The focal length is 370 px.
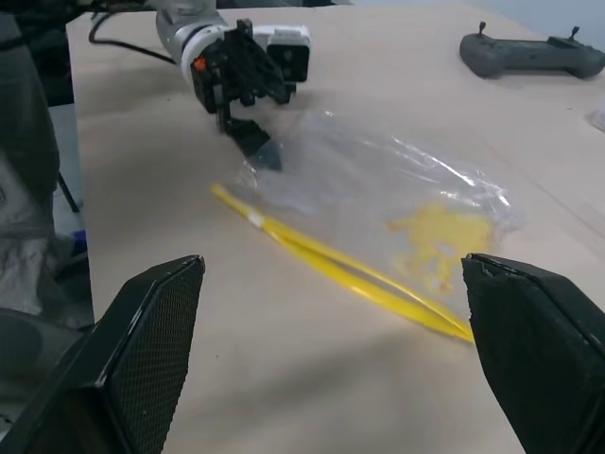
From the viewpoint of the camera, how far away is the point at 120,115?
361 mm

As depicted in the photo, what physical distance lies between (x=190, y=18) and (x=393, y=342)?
1.088 feet

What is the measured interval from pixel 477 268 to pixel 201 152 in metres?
0.277

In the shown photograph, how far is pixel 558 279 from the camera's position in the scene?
0.072 meters

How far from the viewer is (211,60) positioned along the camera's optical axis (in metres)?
0.314

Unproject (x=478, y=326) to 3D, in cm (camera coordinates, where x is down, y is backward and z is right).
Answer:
(2.4, -9.0, 4.4)

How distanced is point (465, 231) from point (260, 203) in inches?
6.30

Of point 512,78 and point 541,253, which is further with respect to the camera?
point 512,78

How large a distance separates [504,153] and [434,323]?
23.0cm

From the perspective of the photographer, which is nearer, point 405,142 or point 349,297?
point 349,297

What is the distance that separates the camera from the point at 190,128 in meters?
0.352

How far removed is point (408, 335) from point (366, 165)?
0.162 meters

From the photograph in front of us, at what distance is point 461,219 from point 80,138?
1.112 feet

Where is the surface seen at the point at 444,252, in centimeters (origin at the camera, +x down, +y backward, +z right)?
(1.9, -27.0, 10.7)

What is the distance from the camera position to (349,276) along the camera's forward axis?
0.818 feet

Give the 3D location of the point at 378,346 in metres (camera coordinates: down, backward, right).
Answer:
(0.070, -0.215, 0.047)

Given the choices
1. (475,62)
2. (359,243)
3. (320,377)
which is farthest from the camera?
(475,62)

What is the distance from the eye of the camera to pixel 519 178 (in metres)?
0.343

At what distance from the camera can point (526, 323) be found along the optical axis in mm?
70

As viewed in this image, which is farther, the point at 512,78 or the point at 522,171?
the point at 512,78

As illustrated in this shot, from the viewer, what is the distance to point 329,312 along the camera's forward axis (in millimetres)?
229

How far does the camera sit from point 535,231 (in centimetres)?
29.6

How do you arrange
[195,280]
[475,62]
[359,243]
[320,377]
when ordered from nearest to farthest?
[195,280], [320,377], [359,243], [475,62]
